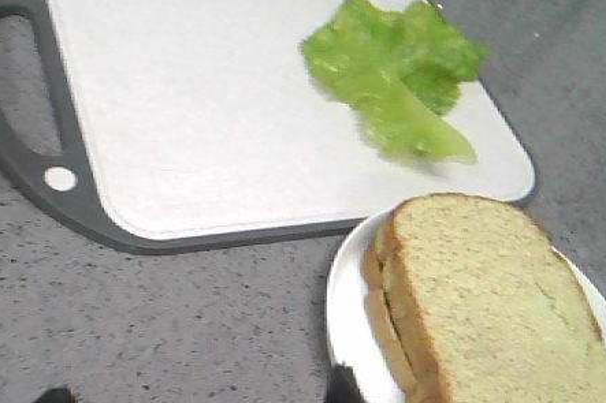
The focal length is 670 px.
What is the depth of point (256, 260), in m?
0.36
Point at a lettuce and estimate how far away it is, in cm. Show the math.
Pixel: (397, 64)
Edge pixels: (308, 67), (459, 85)
Size in the image = sqrt((459 - 308)^2 + (85 - 67)^2) = 152 px
Actual size ≈ 10.8 cm
Distance from the camera = focal length * actual size / size in the image = 670 * 10.8 / 152 = 47.6 cm
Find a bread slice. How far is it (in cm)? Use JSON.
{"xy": [484, 327], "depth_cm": 32.8}
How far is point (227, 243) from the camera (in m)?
0.36
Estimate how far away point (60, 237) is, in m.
0.34
